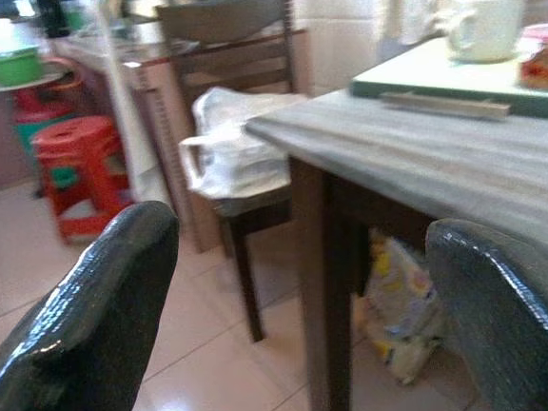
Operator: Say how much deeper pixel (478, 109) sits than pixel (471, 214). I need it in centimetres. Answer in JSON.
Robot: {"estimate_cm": 14.1}
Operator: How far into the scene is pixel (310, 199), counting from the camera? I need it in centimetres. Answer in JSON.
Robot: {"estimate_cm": 50.3}
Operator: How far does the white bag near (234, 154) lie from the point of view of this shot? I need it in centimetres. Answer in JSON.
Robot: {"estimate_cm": 88.8}
